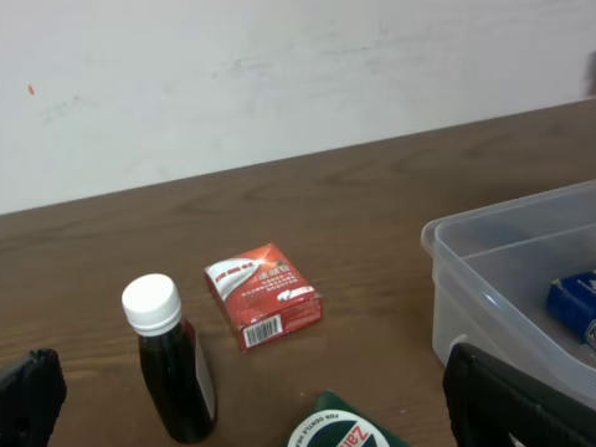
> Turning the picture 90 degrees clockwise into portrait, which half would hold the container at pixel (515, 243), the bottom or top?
Bottom.
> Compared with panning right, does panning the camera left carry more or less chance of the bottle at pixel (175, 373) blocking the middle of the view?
More.
